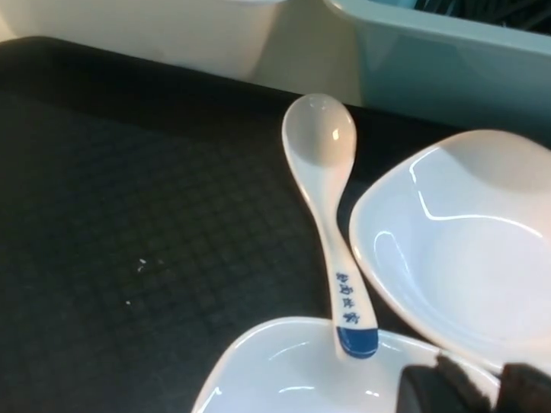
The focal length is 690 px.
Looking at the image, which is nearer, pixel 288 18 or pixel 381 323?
pixel 381 323

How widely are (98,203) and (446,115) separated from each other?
198 mm

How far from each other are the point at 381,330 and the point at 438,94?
14.8 centimetres

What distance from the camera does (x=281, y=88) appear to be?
42.3 centimetres

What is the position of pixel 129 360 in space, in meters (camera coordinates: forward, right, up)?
(0.310, -0.066, -0.070)

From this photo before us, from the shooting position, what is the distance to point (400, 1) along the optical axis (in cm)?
47.5

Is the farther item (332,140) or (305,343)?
(332,140)

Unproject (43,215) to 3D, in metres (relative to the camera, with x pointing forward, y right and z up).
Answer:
(0.363, -0.125, -0.005)

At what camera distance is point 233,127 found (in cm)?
40.7

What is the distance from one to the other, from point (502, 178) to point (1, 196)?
0.872ft

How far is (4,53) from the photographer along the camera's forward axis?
42.3 centimetres

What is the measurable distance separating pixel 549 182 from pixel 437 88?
0.241 ft

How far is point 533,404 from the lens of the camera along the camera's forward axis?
102 mm

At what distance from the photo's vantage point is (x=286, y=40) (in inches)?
17.53

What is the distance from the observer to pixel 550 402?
0.098 metres

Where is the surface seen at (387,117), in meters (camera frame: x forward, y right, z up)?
(0.402, 0.063, 0.050)

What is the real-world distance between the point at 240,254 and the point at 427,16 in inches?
5.69

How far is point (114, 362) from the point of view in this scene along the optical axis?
0.309 metres

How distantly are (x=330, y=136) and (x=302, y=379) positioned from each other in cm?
14.9

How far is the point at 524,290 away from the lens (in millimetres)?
337

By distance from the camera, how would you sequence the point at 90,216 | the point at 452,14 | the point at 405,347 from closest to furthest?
the point at 405,347
the point at 90,216
the point at 452,14

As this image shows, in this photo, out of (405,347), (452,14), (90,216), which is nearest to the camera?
(405,347)

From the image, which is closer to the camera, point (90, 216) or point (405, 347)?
point (405, 347)
